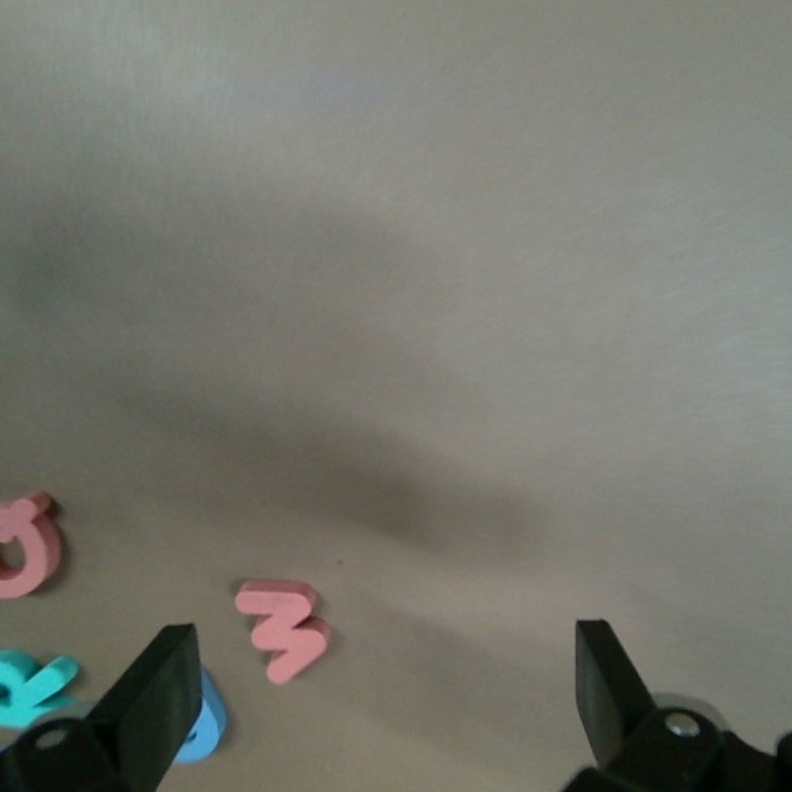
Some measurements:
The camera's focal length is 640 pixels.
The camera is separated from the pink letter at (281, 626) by 21.4cm.
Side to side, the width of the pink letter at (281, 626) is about 2.3cm.
